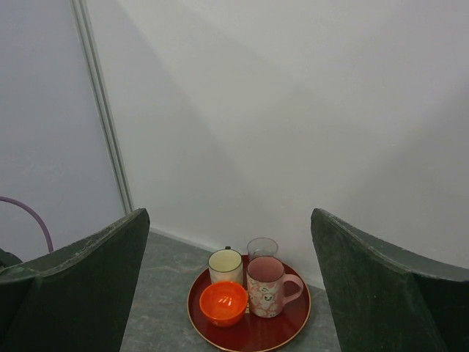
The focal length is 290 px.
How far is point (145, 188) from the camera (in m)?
1.01
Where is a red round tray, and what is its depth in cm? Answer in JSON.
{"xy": [256, 334], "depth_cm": 63.2}
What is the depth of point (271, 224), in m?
0.80
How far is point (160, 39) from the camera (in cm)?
74.1
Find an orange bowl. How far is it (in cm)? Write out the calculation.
Pixel: (223, 300)
Endpoints: (199, 304), (246, 304)
Apparent size = 246 - 199 = 47 px
Real size ≈ 10.7 cm
Distance from the camera = focal length * real size / apparent size = 290 * 10.7 / 47 = 66.0 cm
